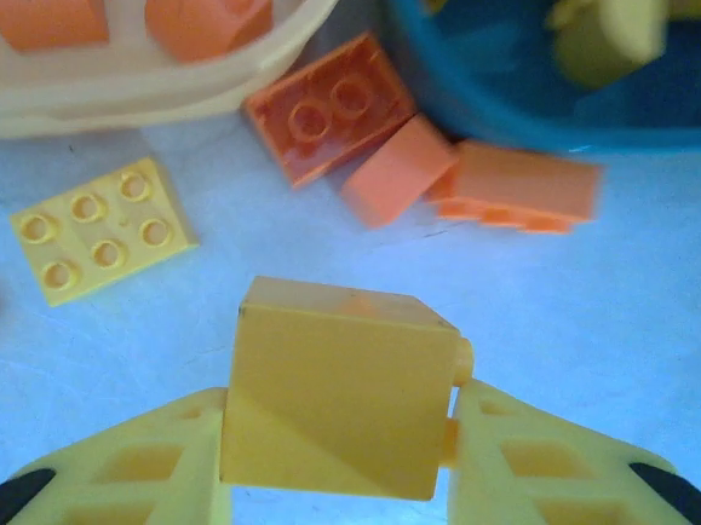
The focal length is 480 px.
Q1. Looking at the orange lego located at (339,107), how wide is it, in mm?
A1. ~32 millimetres

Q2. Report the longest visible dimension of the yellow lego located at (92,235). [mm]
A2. ~49 millimetres

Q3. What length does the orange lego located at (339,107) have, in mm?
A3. ~49 millimetres

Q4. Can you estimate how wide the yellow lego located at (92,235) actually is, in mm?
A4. ~32 millimetres

